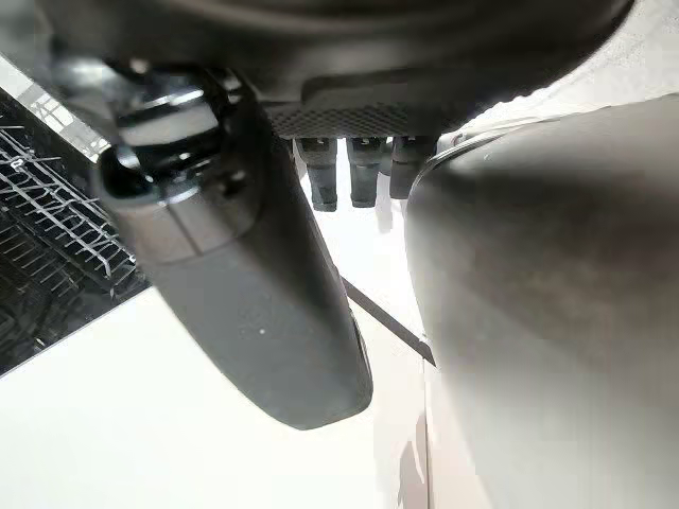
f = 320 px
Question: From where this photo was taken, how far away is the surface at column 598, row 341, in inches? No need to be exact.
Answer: 3 inches.

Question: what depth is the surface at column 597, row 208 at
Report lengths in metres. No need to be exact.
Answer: 0.07 metres.

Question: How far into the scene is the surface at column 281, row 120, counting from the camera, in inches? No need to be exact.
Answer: 3 inches.

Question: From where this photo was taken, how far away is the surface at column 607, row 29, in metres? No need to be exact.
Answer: 0.05 metres.

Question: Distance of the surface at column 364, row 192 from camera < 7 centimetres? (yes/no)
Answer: No.

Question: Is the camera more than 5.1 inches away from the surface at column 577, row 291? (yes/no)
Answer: No.

